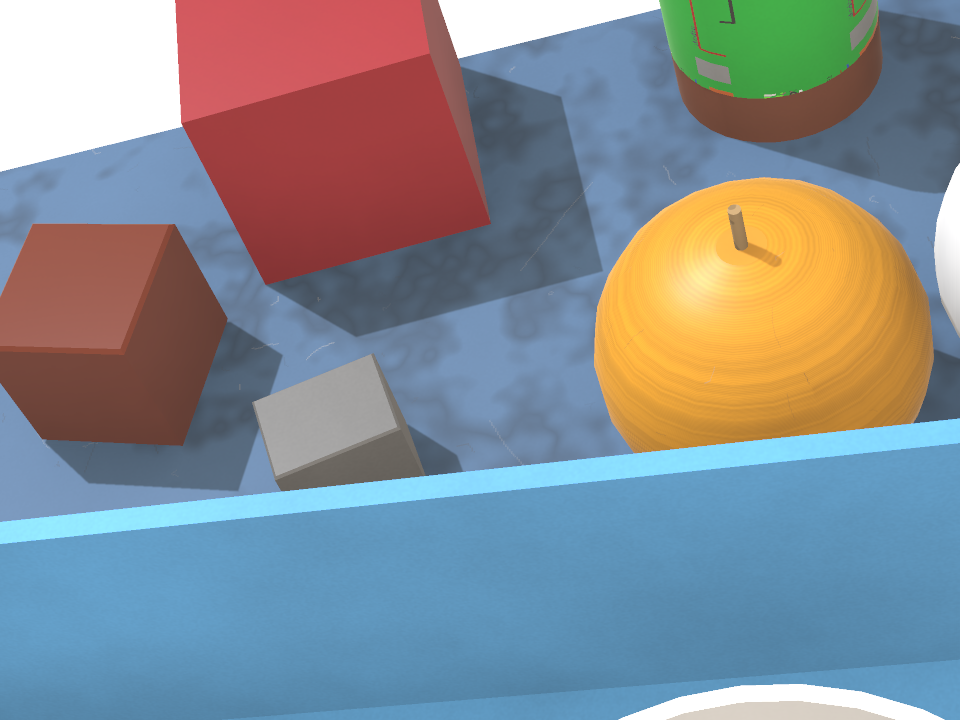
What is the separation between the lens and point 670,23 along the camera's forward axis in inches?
16.99

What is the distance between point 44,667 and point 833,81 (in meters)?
0.218

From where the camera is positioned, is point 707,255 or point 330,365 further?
point 330,365

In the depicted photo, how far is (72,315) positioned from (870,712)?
0.201 metres

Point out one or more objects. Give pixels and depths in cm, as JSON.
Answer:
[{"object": "block", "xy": [337, 430], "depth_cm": 38.7}]

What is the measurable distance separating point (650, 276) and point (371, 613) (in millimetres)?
82

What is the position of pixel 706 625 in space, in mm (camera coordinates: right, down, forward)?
(42, 49, 342)

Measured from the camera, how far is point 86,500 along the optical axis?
0.427 metres

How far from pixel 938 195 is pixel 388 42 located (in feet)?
0.421

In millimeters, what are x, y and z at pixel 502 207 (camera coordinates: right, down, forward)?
(5, -37, 451)

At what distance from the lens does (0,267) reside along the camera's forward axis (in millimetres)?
480

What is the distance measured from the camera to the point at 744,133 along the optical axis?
0.443m

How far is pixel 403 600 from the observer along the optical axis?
0.339 metres

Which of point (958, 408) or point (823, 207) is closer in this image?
point (823, 207)

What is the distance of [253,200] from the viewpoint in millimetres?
431

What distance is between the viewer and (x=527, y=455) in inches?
15.94

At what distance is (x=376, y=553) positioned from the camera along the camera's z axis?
326mm
